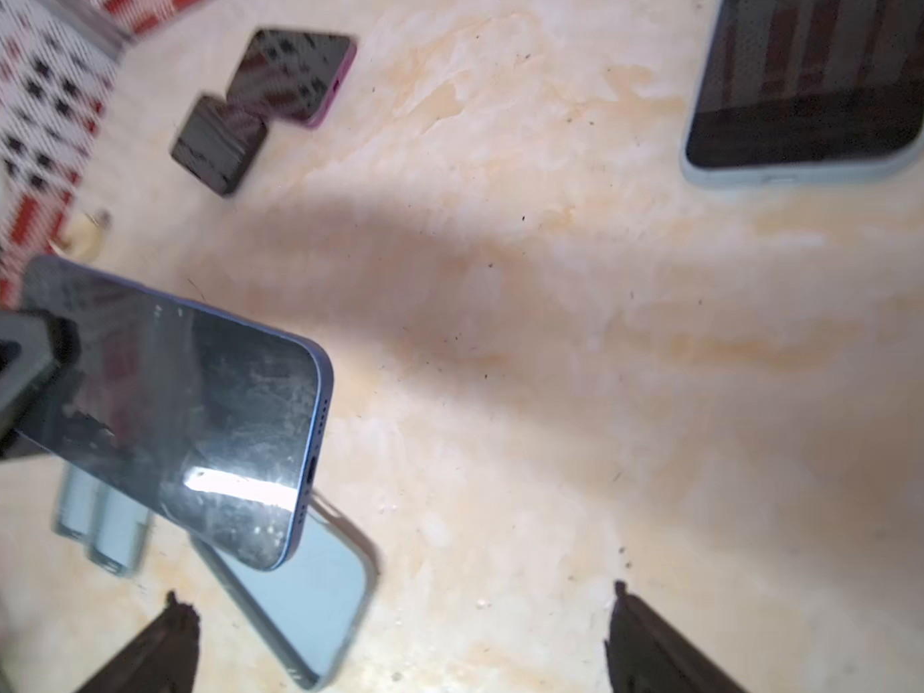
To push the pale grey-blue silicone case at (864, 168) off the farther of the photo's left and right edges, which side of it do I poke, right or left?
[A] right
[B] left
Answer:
[A]
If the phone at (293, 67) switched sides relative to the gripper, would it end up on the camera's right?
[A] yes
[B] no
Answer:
[A]
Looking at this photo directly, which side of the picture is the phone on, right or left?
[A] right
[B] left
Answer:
[B]
